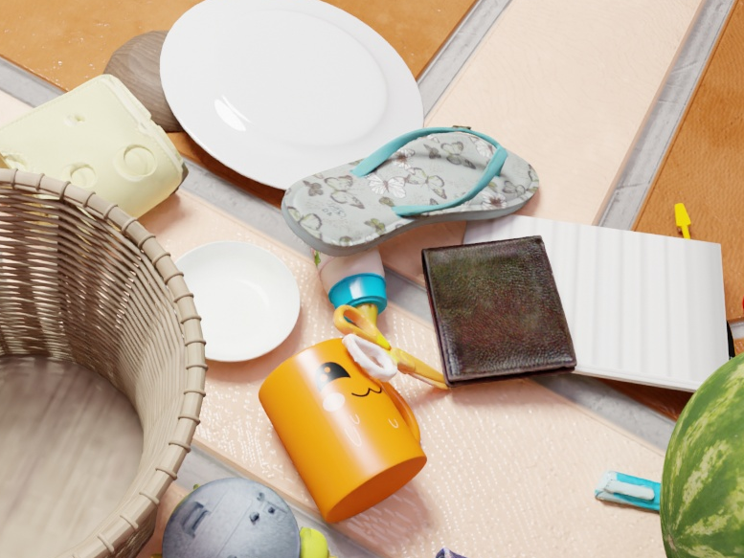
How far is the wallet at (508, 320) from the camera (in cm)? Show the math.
Opposite edges: (432, 320), (562, 304)
Actual span ~ 10.0 cm
Apparent span = sqrt((562 - 432)**2 + (320 - 304)**2) = 131 px
Focal length ~ 880 px
Depth = focal length * actual span / apparent span = 880 * 10.0 / 131 = 67.2 cm
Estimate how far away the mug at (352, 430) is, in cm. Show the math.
Opposite edges: (302, 350), (385, 499)
Actual span ~ 11.7 cm
Apparent span = sqrt((385 - 302)**2 + (499 - 350)**2) = 171 px
Depth = focal length * actual span / apparent span = 880 * 11.7 / 171 = 60.2 cm
